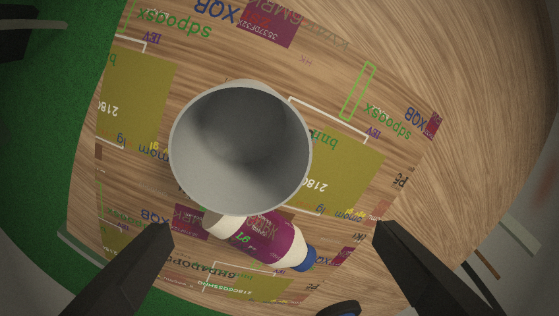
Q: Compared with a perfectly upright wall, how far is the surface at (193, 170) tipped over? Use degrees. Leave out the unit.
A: 2
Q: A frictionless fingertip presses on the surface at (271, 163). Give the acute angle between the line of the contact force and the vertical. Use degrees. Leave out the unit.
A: 88
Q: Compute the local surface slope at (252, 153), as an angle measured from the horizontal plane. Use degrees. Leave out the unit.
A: 0
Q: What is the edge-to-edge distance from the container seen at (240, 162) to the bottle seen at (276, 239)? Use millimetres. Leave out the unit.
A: 9
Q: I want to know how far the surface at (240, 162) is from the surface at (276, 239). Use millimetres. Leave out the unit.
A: 66
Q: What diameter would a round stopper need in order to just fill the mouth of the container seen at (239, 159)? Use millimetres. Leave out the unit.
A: 65
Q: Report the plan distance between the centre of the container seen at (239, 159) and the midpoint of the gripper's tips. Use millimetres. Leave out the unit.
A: 31
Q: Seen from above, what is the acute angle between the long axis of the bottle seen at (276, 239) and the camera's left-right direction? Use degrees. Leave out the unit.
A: 47
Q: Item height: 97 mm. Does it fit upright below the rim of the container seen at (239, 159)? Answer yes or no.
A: no
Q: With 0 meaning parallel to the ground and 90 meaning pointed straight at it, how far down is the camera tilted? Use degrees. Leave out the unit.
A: 64
